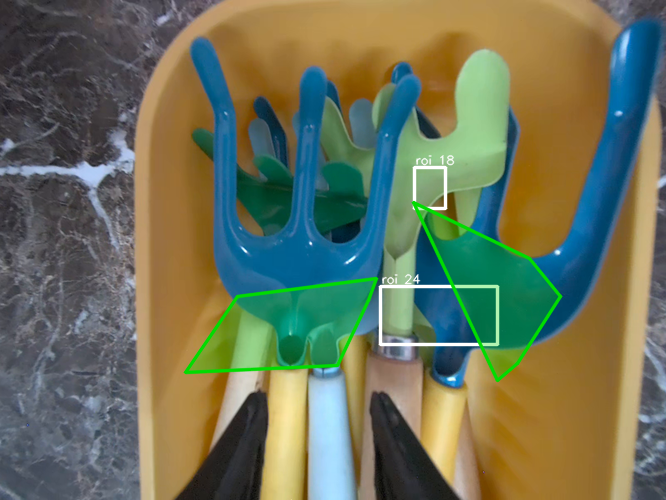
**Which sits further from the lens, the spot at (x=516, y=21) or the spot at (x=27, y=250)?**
spot at (x=27, y=250)

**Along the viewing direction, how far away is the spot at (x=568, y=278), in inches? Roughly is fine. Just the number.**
4

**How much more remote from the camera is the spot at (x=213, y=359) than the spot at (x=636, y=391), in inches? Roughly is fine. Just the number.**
2

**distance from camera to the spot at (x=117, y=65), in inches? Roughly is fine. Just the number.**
6

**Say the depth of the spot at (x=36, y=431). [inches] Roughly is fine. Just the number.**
7

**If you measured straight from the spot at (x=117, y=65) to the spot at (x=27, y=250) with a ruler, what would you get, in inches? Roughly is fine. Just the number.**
5

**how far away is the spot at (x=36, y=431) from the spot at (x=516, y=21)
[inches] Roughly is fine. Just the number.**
13

